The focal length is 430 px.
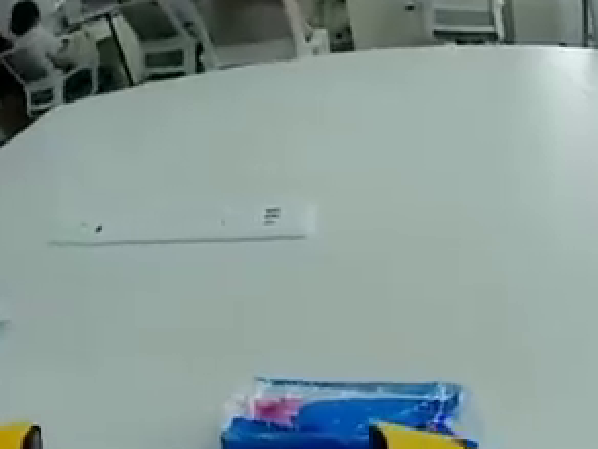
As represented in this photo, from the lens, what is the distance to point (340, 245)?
36.6 cm

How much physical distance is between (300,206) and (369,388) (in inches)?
8.51

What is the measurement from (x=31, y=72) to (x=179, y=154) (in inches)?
103.17

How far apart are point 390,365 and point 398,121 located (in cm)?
36.6

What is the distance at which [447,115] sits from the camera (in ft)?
1.787

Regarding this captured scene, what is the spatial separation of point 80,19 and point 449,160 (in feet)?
11.640

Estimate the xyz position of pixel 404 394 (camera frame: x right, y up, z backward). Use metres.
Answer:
(0.065, -0.096, -0.233)

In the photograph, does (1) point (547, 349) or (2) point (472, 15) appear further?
(2) point (472, 15)

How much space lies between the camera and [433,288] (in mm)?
311

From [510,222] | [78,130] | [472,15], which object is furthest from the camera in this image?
[472,15]

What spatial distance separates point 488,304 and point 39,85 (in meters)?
3.010

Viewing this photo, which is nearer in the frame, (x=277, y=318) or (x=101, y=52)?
(x=277, y=318)

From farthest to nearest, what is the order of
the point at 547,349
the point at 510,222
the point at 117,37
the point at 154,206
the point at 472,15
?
1. the point at 117,37
2. the point at 472,15
3. the point at 154,206
4. the point at 510,222
5. the point at 547,349

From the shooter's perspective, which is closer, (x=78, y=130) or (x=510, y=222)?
(x=510, y=222)

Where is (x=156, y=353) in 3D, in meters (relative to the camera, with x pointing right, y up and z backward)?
(-0.101, -0.095, -0.292)

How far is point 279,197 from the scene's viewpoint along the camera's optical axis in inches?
17.31

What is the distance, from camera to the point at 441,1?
2.293 meters

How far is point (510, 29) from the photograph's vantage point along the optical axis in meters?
2.508

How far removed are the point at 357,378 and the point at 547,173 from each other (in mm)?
314

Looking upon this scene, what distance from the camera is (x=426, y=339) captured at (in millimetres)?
275

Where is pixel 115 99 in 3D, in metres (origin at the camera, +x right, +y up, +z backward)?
(-0.413, 0.297, -0.909)

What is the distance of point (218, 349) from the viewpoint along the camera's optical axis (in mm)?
291

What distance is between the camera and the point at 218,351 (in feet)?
0.950
